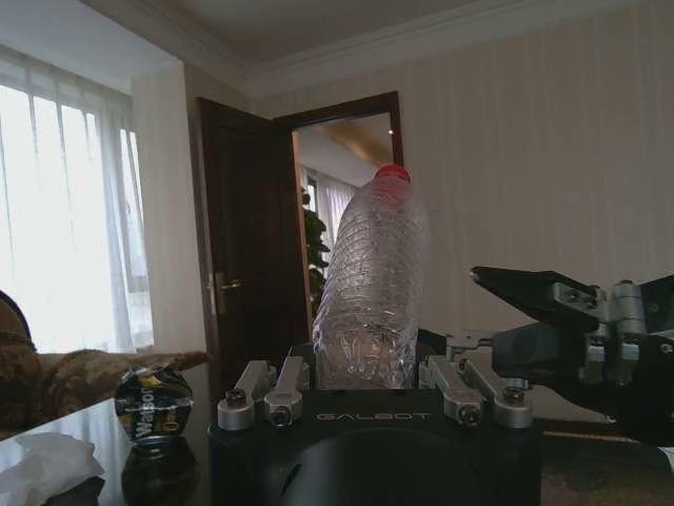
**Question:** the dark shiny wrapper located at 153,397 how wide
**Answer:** 3.9 inches

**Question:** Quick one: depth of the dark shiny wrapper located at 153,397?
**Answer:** 20.9 inches

